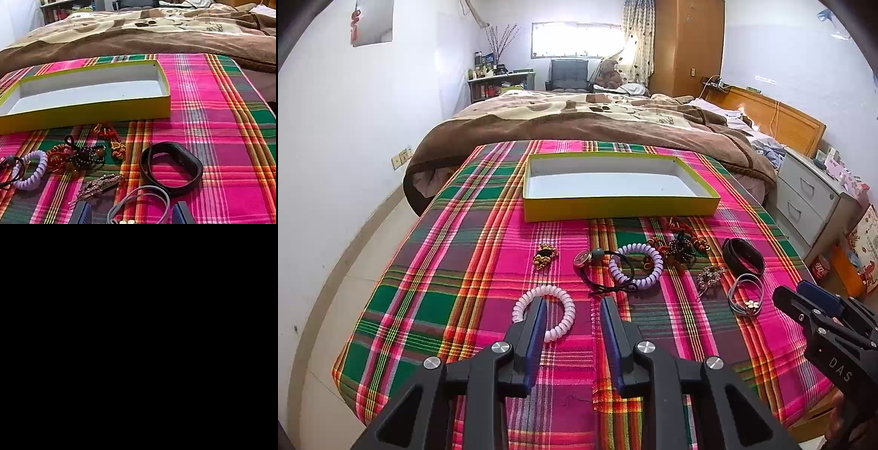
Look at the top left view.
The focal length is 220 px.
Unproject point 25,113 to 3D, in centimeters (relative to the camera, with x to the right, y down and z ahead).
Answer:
(-15.4, -0.3, 28.1)

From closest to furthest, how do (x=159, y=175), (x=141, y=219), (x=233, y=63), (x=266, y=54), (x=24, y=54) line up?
1. (x=141, y=219)
2. (x=159, y=175)
3. (x=233, y=63)
4. (x=266, y=54)
5. (x=24, y=54)

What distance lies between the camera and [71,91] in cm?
39.7

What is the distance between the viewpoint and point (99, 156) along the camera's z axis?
0.793 feet

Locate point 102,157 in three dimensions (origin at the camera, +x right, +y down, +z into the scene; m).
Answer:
(-0.039, 0.050, 0.240)

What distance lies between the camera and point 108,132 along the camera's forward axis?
27.4 cm

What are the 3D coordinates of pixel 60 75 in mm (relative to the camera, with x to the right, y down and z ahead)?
(-149, -75, 413)

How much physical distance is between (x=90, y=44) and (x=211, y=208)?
0.859m

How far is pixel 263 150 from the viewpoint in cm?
23.2

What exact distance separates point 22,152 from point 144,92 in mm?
209

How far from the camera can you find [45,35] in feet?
3.445

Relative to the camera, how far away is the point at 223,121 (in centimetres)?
28.2

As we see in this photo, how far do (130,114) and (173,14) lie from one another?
135.8cm

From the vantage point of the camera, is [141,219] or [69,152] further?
[69,152]

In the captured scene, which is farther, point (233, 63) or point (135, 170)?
point (233, 63)

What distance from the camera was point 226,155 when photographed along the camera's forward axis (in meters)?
0.231

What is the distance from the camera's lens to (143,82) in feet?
1.314

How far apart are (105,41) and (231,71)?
2.077 ft

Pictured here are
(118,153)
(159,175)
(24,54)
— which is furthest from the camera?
(24,54)

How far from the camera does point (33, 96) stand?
401 millimetres

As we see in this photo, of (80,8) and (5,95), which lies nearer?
(5,95)

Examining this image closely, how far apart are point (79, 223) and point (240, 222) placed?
0.140 meters

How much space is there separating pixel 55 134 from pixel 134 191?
154 mm
